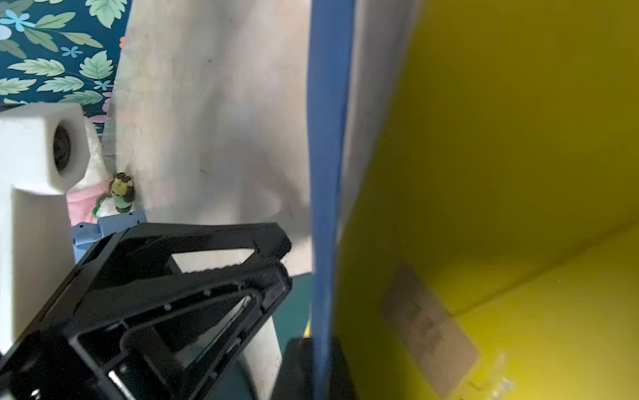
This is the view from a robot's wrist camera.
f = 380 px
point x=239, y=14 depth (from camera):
0.232 m
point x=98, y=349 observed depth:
0.133 m
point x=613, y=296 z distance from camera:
0.097 m
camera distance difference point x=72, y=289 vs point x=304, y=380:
0.069 m
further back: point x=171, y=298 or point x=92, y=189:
Point x=92, y=189
